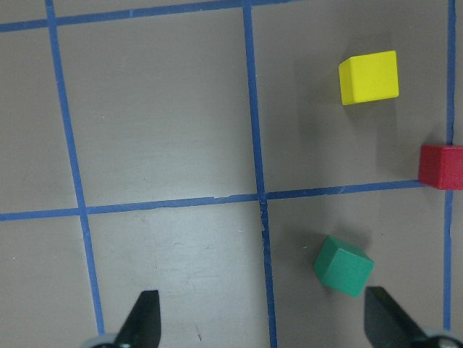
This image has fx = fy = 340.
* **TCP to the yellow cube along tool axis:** 22.4 centimeters
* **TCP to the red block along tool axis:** 22.9 centimeters
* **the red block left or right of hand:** right
